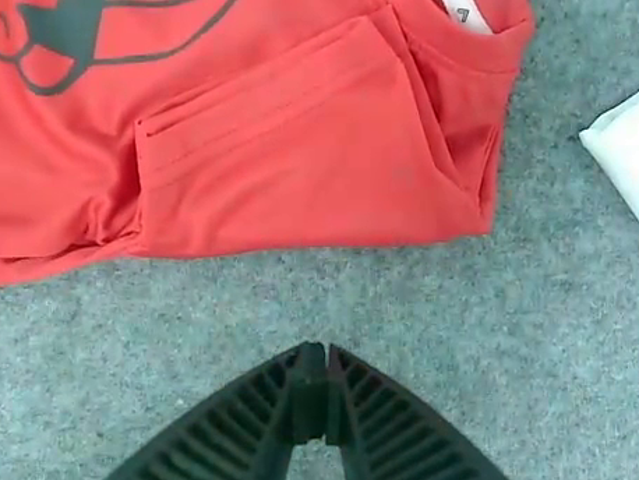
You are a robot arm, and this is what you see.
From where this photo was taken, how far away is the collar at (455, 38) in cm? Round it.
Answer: 24
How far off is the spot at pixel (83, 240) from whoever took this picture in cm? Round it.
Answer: 25
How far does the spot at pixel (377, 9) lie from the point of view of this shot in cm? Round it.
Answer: 24
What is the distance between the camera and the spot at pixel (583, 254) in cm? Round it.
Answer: 26
